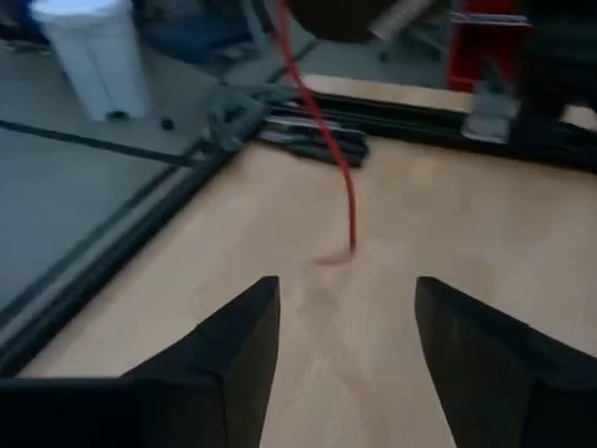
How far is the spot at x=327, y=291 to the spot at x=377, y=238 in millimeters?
Close to 86 mm.
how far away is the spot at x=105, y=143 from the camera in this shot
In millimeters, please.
The camera is 2165 mm from the spot at x=105, y=143.
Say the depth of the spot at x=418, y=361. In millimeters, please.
The spot at x=418, y=361 sits about 306 mm away.
